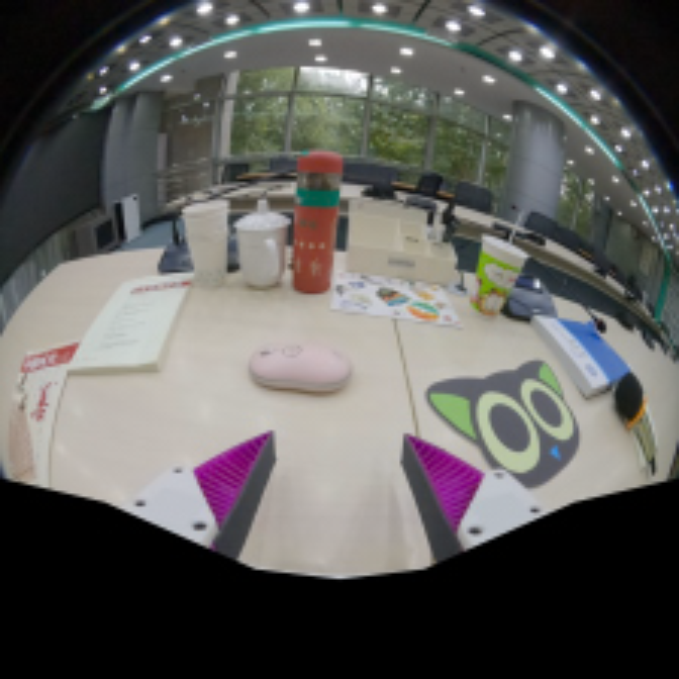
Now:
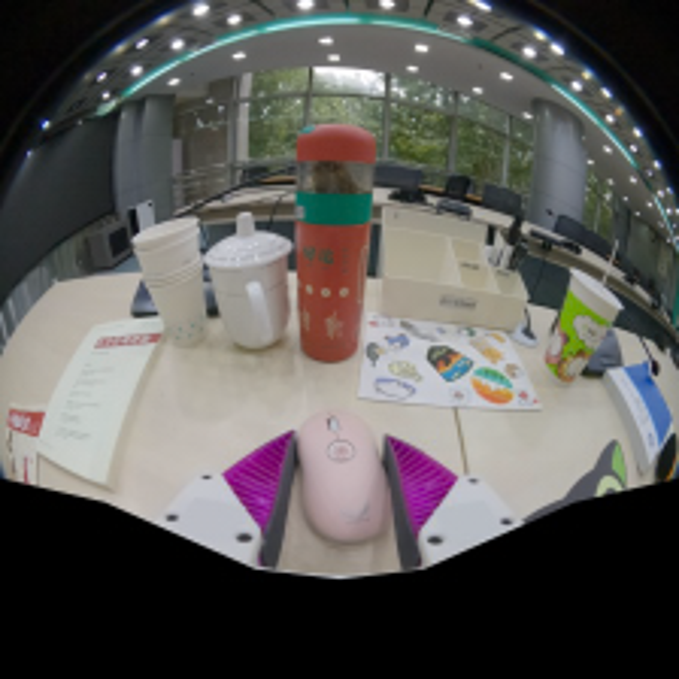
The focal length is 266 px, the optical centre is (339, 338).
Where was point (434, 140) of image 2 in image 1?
[414, 139]
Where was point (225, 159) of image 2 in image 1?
[208, 154]
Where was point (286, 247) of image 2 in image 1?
[287, 221]
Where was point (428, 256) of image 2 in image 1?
[382, 233]
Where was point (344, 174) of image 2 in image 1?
[324, 179]
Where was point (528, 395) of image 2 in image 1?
[452, 319]
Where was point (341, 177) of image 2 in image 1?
[322, 181]
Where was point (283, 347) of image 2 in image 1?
[280, 287]
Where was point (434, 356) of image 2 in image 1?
[382, 293]
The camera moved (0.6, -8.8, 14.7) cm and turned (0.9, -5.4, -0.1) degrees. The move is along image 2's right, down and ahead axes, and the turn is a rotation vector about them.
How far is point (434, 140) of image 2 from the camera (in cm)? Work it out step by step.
Match in image 1: (414, 139)
Lens distortion: too large to triangulate
Depth by eye ~ 368.9 cm
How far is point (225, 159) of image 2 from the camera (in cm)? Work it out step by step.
Match in image 1: (208, 154)
Lens distortion: too large to triangulate
Depth by eye ~ 374.8 cm
